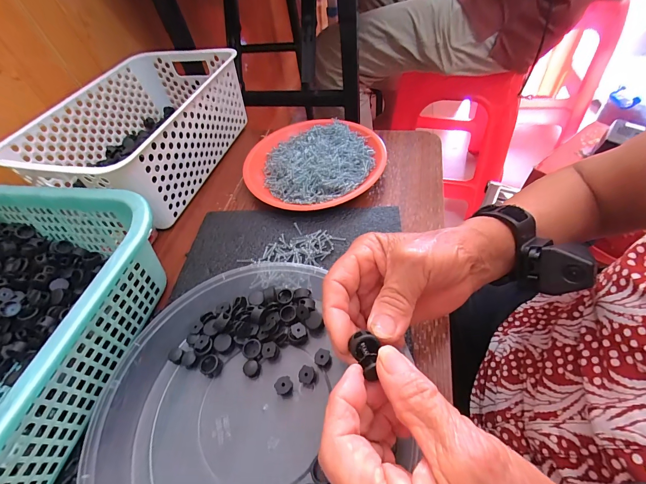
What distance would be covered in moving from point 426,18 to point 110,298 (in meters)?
0.78

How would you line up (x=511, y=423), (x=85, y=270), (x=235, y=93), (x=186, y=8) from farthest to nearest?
(x=186, y=8) > (x=235, y=93) > (x=85, y=270) > (x=511, y=423)

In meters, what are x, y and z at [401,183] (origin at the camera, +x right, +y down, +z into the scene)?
(0.104, -0.078, 0.395)

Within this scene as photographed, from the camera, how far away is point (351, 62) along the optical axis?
26.69 inches

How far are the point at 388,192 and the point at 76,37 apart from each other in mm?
554

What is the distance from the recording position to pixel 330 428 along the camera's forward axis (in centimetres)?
13.2

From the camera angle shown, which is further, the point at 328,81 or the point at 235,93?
the point at 328,81

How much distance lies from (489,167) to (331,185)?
0.77m

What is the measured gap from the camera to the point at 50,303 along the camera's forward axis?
0.31m

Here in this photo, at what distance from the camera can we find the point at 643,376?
0.19 meters

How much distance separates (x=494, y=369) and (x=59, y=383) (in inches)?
15.04

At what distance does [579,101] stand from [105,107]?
1.40m

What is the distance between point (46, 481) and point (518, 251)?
1.285 feet

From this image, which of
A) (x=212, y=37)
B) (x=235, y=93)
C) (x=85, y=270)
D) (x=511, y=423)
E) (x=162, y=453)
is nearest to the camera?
(x=162, y=453)

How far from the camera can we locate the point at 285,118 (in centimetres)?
68.0

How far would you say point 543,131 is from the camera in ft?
4.25

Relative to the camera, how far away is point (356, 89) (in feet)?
2.54

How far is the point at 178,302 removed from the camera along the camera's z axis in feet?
0.91

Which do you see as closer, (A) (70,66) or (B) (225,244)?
(B) (225,244)

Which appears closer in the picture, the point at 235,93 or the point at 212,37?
the point at 235,93

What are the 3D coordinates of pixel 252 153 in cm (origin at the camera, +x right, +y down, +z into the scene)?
(-10.3, -12.9, 43.7)

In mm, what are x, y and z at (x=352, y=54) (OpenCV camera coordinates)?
(65, -410, 656)

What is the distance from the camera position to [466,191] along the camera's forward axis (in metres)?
0.94
